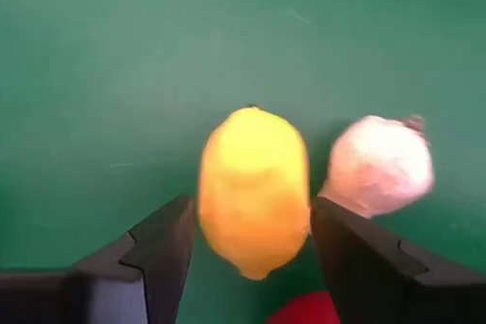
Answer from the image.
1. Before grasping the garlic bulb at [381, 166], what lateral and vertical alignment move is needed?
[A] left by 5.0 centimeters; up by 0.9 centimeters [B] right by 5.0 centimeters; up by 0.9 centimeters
B
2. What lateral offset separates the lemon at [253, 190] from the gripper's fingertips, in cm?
Left by 0.1 centimeters
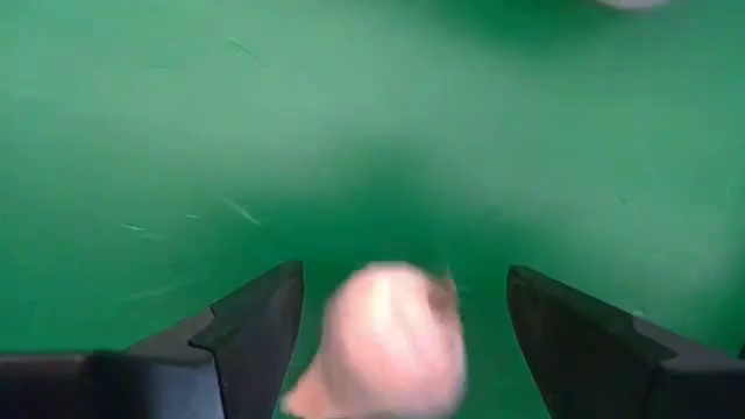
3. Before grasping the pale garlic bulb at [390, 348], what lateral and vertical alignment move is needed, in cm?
Left by 0.6 centimeters; down by 1.3 centimeters
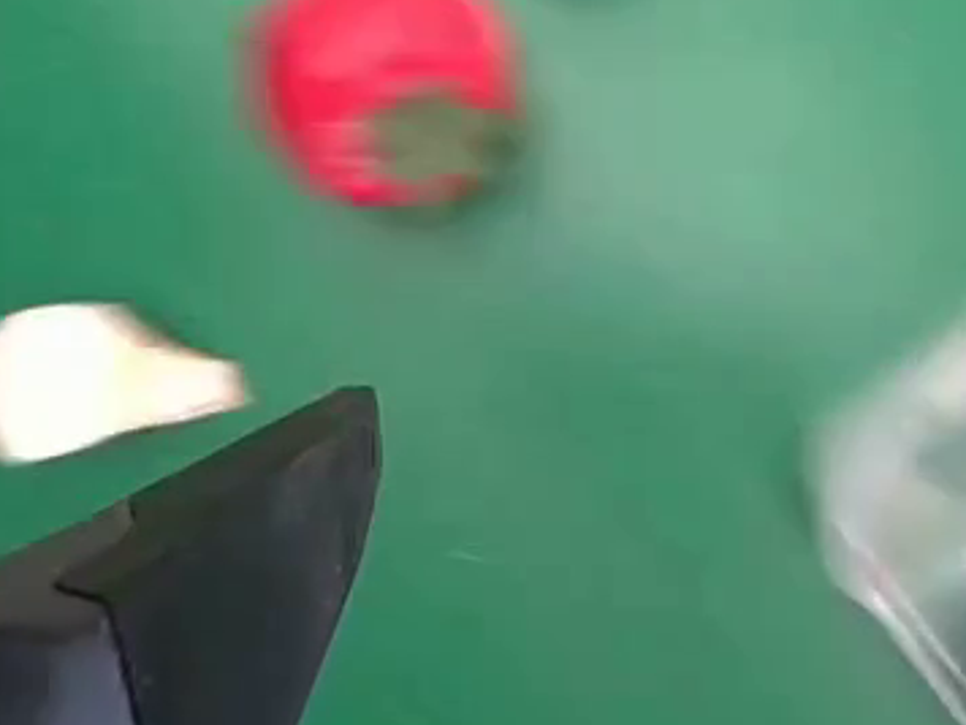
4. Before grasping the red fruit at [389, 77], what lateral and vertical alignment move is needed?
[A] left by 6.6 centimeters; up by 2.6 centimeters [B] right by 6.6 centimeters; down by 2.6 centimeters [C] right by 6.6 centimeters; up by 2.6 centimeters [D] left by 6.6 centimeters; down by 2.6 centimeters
A
